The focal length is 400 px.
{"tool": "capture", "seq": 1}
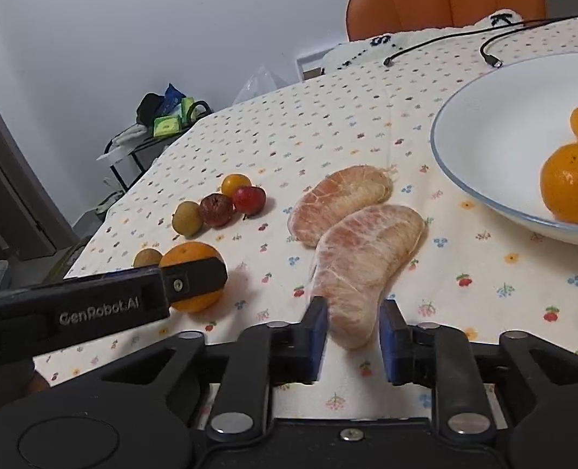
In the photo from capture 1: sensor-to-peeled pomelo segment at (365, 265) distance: 19 cm.
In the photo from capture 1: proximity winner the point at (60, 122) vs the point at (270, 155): The point at (270, 155).
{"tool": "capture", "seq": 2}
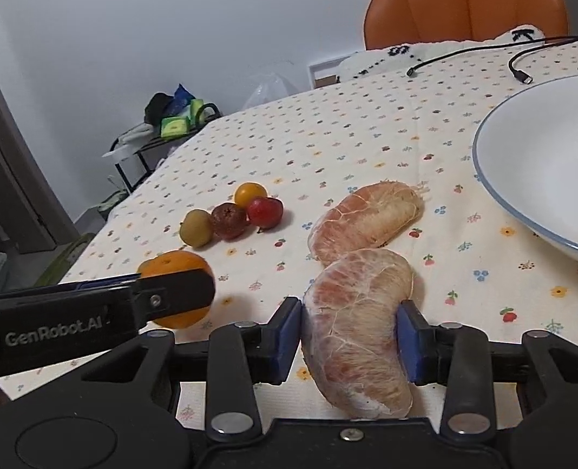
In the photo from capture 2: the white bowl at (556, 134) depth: 21 cm.
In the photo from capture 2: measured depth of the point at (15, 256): 295 cm.
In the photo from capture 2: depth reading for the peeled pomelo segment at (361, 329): 12 cm.
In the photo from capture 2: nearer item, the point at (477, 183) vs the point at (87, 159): The point at (477, 183).
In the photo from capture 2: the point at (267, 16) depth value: 161 cm.
